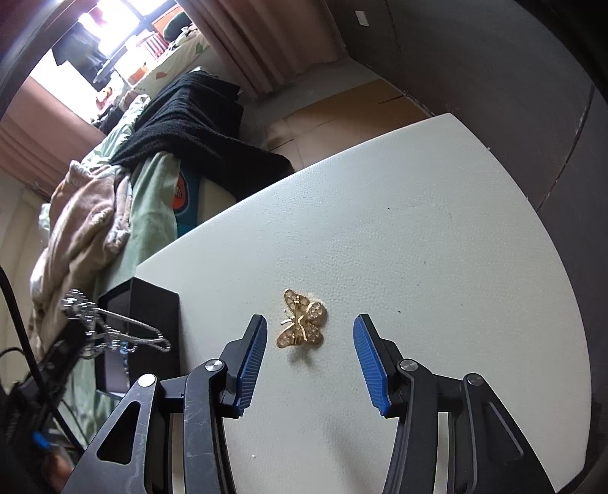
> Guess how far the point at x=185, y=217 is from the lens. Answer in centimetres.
It's 49.1 centimetres away.
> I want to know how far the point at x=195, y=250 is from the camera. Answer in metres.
Roughly 0.232 metres.
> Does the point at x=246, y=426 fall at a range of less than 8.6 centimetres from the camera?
No.
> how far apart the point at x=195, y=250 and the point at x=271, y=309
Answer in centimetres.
Close to 12.1 centimetres.
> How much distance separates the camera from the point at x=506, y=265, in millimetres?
About 112 millimetres.
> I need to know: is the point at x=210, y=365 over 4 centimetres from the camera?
Yes.
